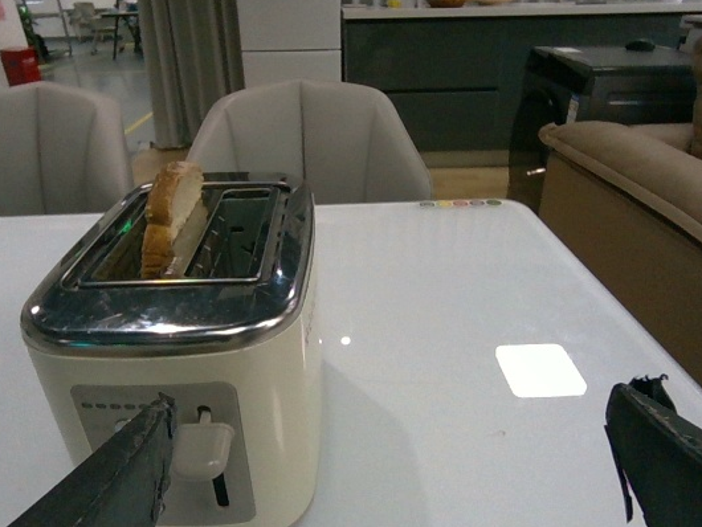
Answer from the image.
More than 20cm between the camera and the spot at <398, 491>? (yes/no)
yes
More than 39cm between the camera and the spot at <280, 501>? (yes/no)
no
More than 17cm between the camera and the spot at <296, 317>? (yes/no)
yes
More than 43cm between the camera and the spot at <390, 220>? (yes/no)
yes
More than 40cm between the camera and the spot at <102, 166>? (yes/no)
yes
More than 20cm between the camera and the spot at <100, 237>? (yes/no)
yes
